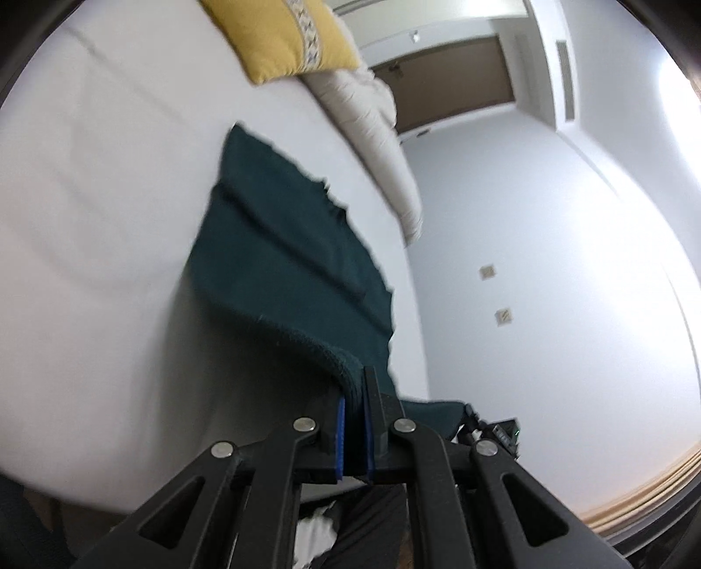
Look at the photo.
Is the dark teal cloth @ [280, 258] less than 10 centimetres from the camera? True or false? false
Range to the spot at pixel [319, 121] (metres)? 0.65 metres
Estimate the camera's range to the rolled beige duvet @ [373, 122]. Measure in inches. 31 inches
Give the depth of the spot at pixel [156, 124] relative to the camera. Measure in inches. 7 inches
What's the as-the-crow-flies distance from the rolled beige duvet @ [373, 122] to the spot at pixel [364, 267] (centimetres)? 59 centimetres
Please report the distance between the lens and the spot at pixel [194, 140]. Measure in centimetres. 23 centimetres
